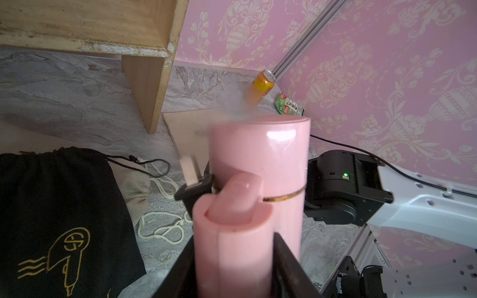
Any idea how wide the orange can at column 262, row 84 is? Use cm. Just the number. 6.2
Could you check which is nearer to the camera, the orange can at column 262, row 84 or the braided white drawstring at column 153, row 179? braided white drawstring
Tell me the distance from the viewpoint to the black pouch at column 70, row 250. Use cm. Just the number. 18.9
